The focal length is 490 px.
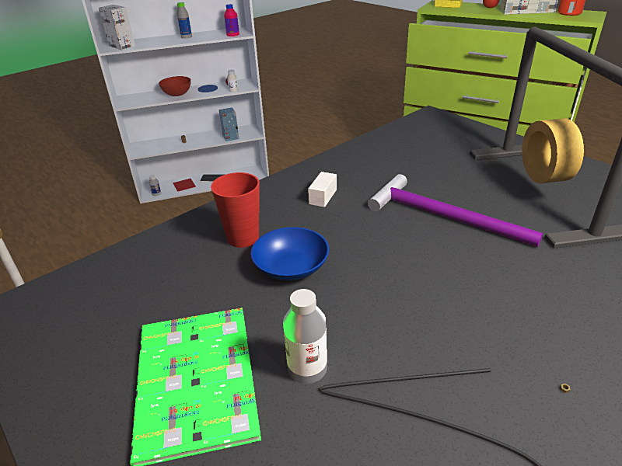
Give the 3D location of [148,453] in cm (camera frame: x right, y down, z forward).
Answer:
(-18.1, 24.5, 54.8)

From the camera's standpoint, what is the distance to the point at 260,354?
2.195ft

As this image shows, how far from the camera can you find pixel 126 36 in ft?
6.810

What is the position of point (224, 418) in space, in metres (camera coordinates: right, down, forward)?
(-0.102, 0.218, 0.581)

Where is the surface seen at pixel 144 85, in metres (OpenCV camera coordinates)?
(-0.790, -0.698, 2.344)

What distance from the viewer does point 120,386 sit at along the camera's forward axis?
63.6 centimetres

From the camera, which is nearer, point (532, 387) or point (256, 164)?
point (532, 387)

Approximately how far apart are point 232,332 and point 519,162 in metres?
0.736

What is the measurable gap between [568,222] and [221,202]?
0.612 meters

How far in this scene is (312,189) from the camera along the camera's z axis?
943mm

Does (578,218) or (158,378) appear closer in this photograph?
(158,378)

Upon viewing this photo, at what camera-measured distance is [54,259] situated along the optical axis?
7.037 feet

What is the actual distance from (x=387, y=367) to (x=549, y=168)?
1.588ft

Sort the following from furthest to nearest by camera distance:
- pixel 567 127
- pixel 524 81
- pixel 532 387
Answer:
pixel 524 81 > pixel 567 127 > pixel 532 387

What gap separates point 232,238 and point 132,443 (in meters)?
0.378

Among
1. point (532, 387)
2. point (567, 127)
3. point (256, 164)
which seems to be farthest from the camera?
point (256, 164)

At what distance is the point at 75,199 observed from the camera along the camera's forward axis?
254.3 cm

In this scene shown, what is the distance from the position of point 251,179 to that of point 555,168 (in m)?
0.522

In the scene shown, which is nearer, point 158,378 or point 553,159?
point 158,378

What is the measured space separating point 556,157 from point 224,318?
2.008ft

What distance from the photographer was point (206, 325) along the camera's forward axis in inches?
27.66

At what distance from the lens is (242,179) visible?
0.854 meters

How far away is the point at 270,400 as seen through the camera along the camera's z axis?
2.002 ft
